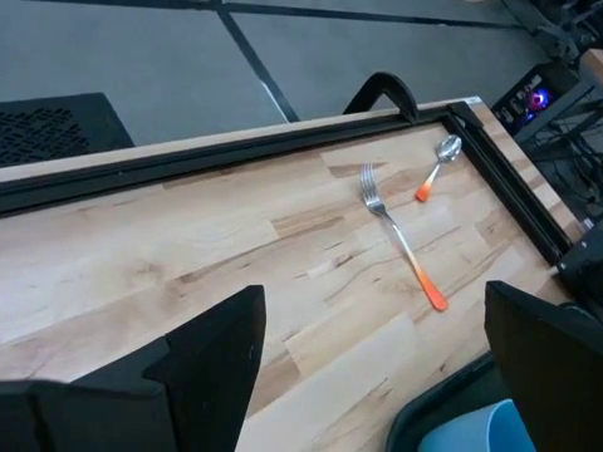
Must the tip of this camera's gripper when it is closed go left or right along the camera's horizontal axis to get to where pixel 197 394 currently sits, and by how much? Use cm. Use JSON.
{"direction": "left", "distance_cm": 3.7}

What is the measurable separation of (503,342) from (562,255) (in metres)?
0.668

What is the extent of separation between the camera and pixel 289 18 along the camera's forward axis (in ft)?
8.585

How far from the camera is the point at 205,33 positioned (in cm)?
216.2

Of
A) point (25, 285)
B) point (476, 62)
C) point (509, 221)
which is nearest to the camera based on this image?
point (25, 285)

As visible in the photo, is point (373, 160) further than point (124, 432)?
Yes

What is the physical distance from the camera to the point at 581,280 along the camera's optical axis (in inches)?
23.79

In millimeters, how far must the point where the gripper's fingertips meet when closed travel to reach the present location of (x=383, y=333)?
341

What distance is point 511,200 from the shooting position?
666 millimetres

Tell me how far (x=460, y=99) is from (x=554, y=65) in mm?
2465

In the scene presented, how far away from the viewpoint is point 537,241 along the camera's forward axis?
2.118 feet

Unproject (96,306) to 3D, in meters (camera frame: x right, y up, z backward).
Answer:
(-0.160, -0.063, -0.330)

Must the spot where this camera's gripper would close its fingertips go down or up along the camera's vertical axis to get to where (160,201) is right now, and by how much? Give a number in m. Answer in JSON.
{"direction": "up", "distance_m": 0.044}

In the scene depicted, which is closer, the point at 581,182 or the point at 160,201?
the point at 160,201

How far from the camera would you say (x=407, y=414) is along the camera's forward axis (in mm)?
366

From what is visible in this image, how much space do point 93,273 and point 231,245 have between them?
0.121m

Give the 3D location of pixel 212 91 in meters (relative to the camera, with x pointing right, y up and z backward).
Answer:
(-0.406, 0.628, -1.934)

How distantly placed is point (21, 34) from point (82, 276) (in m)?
1.750

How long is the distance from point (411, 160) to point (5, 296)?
519mm

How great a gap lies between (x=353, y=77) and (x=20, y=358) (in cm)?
255.5

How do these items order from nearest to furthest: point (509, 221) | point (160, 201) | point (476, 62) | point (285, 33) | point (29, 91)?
point (160, 201) → point (509, 221) → point (29, 91) → point (285, 33) → point (476, 62)

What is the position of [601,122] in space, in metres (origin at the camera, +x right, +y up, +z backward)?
(2.158, 0.749, -2.741)

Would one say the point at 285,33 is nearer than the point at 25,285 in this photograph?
No

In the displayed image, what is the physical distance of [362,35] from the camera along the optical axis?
9.596ft

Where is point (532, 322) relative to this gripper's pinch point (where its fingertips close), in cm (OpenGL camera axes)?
(2.7, 0.1, 3.0)

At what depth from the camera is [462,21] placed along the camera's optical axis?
4.069 meters

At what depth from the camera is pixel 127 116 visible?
1.646 meters
